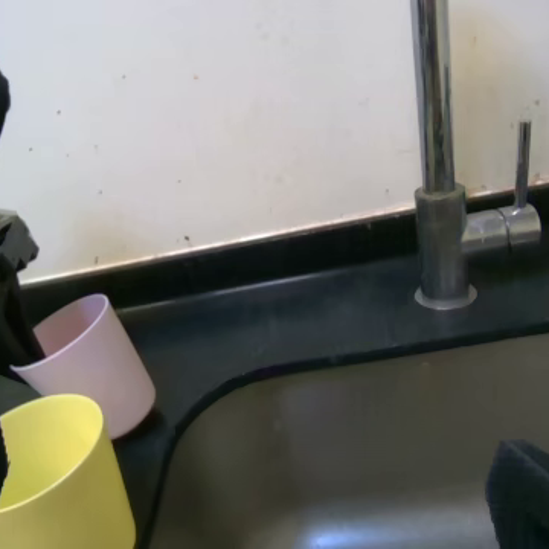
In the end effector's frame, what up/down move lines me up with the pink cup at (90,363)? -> Move the gripper 117 mm down.
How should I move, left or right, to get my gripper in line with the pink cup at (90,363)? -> Left, as far as I can tell.
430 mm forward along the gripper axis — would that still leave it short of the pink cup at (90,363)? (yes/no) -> No.
